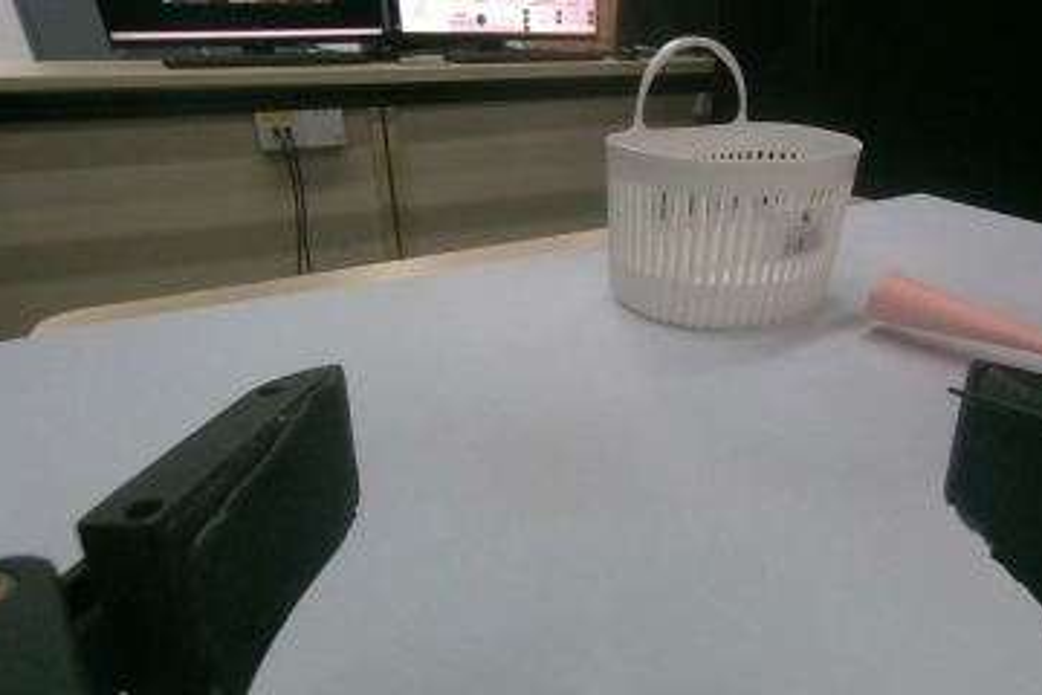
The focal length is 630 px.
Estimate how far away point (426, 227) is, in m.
1.539
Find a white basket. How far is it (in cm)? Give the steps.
Pixel: (730, 221)
Edges: (607, 160), (843, 219)
Size in the image = √((843 − 607)² + (219 − 160)²) = 243 px
True size ≈ 14.2 cm
Distance = focal length × true size / size in the image = 630 × 14.2 / 243 = 36.8 cm
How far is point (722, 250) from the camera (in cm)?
34.5
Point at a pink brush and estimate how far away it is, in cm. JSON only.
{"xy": [1031, 337], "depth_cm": 31.4}
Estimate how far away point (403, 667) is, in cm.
17.9
